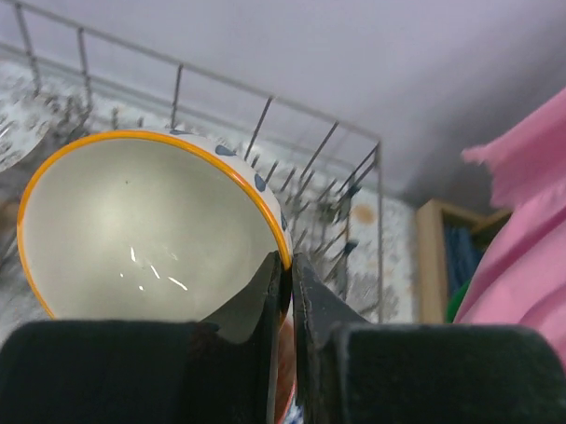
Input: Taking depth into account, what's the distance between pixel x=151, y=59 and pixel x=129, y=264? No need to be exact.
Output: about 44 cm
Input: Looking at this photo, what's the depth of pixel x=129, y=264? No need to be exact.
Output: about 18 cm
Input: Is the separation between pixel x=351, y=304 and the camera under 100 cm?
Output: yep
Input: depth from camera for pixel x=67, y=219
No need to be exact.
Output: about 16 cm
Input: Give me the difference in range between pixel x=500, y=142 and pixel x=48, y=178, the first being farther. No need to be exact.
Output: about 24 cm
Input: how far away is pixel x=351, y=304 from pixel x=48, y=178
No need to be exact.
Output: about 45 cm
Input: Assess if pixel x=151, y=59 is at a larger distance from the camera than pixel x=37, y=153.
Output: yep
